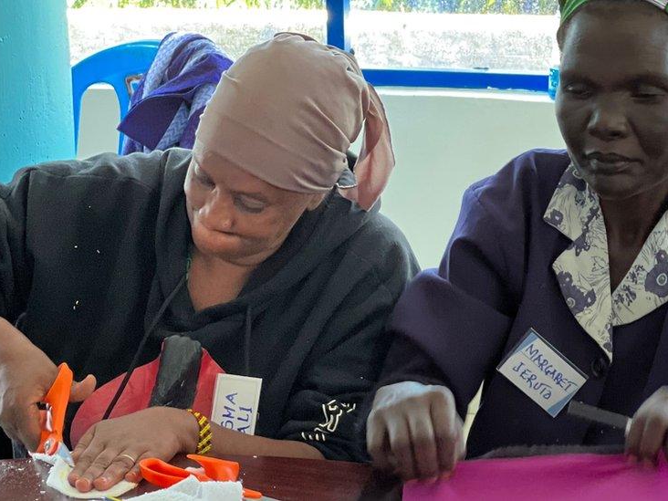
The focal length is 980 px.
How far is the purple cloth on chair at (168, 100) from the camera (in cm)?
225.8
